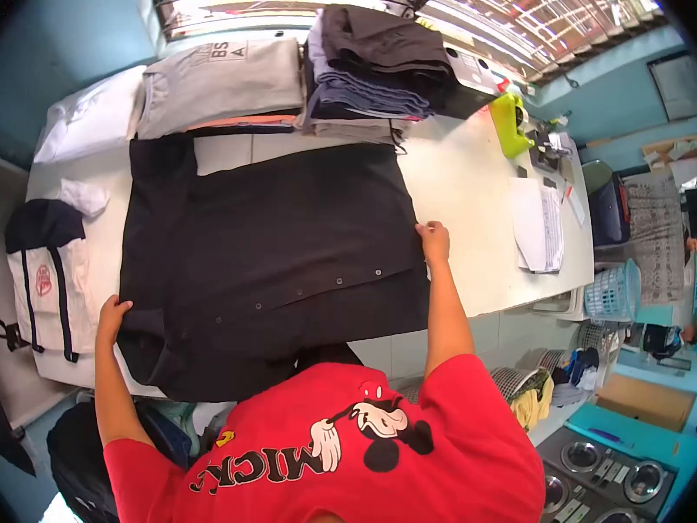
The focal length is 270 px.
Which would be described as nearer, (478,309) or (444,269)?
(444,269)

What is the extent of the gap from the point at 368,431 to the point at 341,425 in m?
0.032

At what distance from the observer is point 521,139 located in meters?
0.632

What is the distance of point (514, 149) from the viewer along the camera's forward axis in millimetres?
647

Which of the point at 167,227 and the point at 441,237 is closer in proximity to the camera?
the point at 167,227

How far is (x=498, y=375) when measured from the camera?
4.556 ft

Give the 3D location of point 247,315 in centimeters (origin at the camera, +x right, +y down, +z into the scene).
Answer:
(-19.6, 10.5, 48.7)

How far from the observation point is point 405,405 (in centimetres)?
26.3

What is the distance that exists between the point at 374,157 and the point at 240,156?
0.964 feet

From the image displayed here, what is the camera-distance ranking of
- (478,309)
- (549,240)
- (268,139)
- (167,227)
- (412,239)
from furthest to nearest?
(549,240) > (478,309) > (412,239) > (268,139) > (167,227)

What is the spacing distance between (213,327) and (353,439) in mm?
357

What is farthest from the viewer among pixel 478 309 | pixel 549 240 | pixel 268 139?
pixel 549 240

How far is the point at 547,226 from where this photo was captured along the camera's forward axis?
72.3 centimetres

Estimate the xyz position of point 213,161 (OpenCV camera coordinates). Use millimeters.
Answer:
(-278, -209, 477)

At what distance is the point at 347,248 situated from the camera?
55.3 centimetres

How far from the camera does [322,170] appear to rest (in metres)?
0.541

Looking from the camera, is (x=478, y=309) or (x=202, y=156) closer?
(x=202, y=156)

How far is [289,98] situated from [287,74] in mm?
56

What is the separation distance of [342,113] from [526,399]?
5.310 ft

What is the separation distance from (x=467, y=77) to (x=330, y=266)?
0.554m

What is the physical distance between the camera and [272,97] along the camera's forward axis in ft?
1.323

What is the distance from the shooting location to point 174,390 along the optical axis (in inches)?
16.48

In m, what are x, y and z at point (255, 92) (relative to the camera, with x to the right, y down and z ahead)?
(-0.162, -0.301, 0.384)
